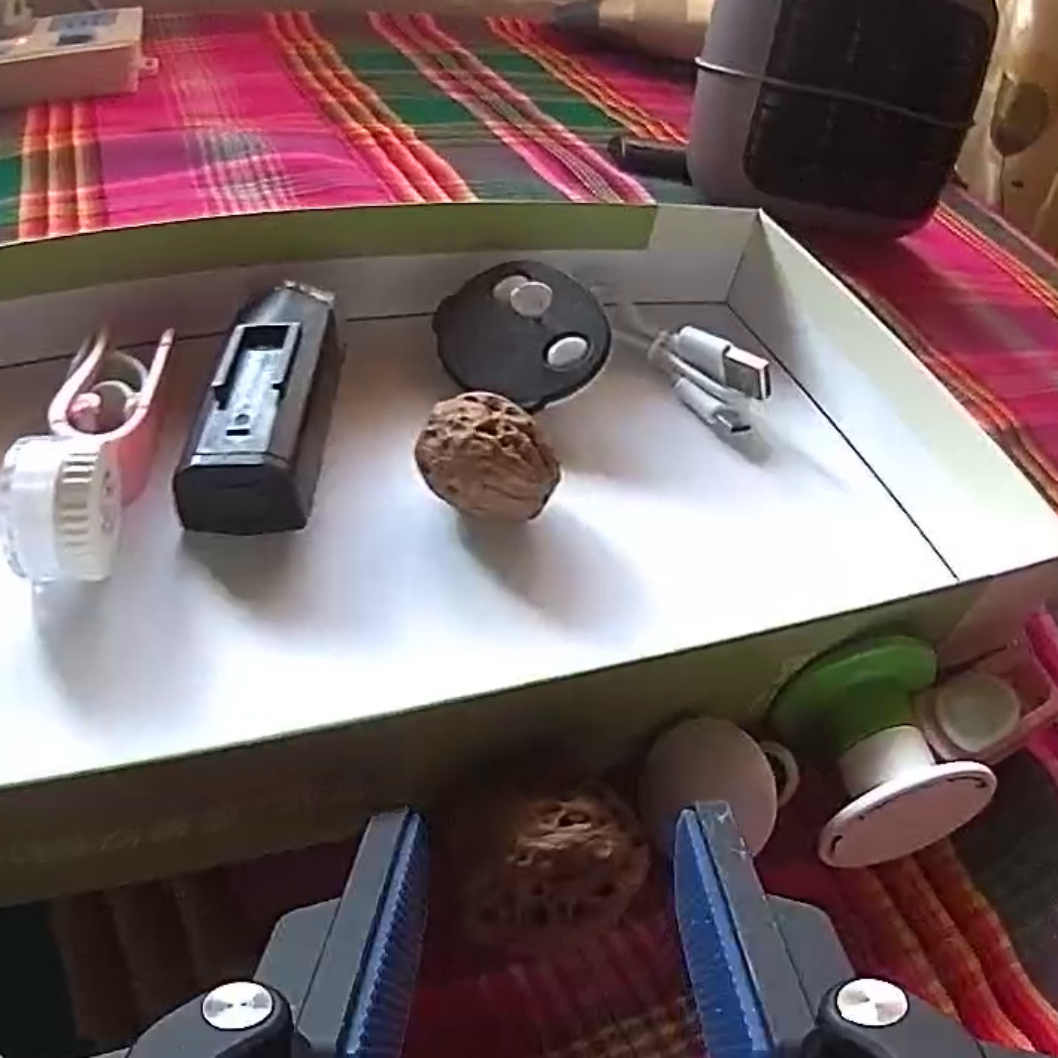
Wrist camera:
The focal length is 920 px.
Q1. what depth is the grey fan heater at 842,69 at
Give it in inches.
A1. Somewhere near 11.3 inches.

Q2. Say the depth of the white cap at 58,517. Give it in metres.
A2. Somewhere near 0.144 metres.

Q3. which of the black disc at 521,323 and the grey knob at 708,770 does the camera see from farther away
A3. I'd go with the black disc.

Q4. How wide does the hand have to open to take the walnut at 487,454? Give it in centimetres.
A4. 3.0 centimetres or so.

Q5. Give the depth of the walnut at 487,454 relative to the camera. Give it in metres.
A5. Looks like 0.177 metres.

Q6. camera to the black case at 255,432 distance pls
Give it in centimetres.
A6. It's roughly 17.1 centimetres from the lens.

